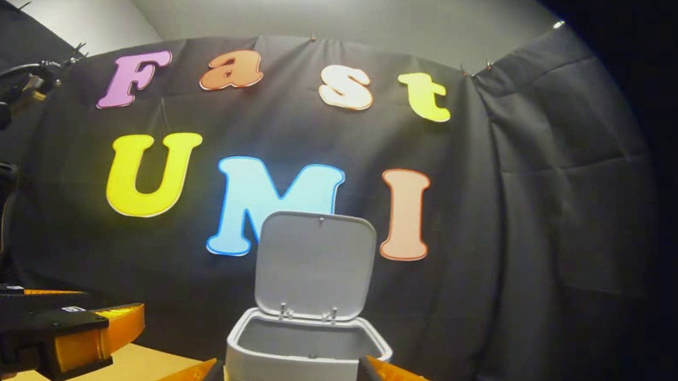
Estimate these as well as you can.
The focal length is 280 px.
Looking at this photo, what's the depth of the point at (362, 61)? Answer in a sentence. I'd say 0.929 metres.
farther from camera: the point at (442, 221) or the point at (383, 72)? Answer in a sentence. The point at (383, 72) is deeper.
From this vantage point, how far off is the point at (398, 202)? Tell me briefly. Maybe 0.781 metres.
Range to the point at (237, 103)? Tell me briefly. 0.769 metres from the camera.
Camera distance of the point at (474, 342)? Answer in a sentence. I'd estimate 0.720 metres.
